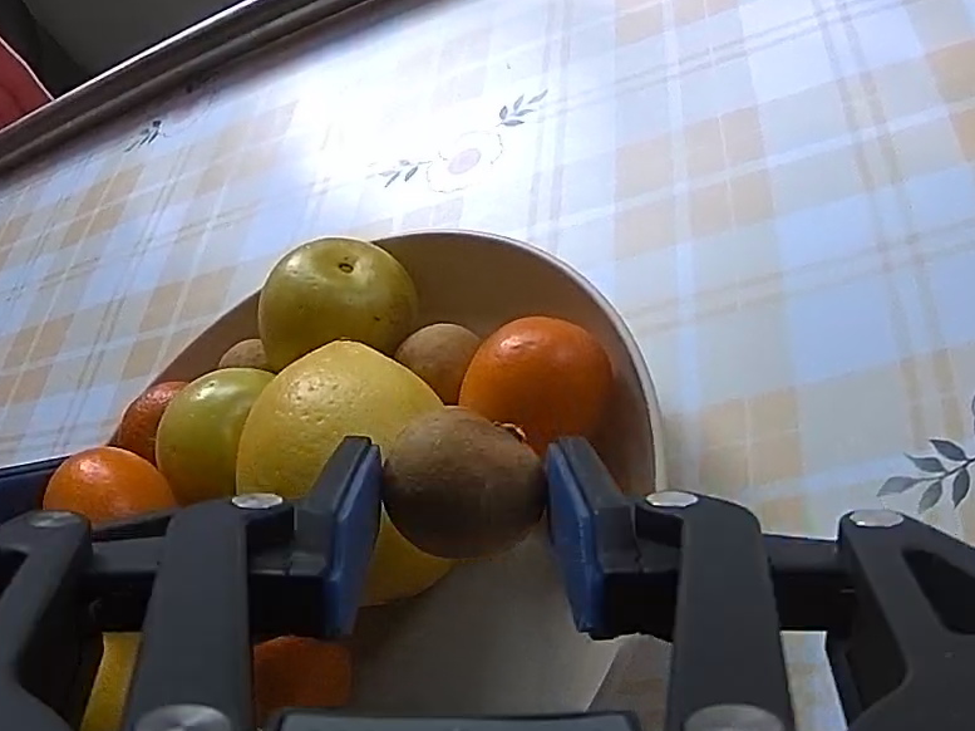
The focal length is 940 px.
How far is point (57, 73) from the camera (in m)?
1.725
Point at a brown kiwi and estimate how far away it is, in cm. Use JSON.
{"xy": [466, 485], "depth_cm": 12.5}
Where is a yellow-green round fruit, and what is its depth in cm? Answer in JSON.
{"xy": [326, 292], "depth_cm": 25.4}
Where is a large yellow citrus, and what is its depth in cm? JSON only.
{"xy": [340, 388], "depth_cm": 20.7}
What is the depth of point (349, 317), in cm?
25.1
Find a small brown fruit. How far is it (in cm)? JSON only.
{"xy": [432, 343], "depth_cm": 24.6}
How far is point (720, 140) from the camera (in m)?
0.279
